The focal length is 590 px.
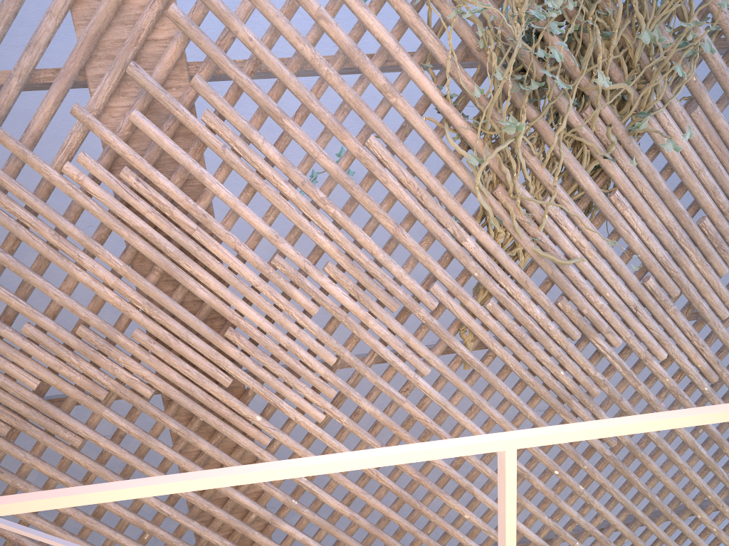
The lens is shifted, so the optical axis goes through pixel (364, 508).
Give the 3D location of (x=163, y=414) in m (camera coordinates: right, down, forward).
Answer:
(-0.58, -0.27, 1.69)

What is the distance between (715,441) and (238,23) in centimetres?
200

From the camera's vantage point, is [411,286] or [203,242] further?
[411,286]

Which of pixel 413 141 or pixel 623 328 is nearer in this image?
pixel 623 328

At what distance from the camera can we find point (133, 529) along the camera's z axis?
11.3 feet

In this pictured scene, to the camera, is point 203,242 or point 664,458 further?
point 664,458

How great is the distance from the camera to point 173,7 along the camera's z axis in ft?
4.46

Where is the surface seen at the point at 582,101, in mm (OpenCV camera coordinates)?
(614, -1146, 1647)

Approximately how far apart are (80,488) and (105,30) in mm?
1604

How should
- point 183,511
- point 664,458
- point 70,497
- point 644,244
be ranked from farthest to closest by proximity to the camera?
point 664,458
point 183,511
point 644,244
point 70,497

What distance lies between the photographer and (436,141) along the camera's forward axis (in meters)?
1.58

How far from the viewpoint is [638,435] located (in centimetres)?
358

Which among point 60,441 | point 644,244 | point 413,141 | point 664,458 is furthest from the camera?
point 664,458

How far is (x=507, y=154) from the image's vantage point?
1627mm

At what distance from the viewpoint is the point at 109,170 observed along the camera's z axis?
1.52 meters

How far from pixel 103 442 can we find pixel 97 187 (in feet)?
2.15

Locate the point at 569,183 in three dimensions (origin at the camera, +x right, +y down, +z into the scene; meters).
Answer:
(0.62, -0.98, 1.76)

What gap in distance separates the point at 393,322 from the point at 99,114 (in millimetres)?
907

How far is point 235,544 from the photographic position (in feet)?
6.28

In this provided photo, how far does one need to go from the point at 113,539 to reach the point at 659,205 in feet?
6.42

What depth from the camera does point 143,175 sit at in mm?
1519

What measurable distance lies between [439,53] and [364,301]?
25.0 inches

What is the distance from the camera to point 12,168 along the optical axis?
1.45 metres
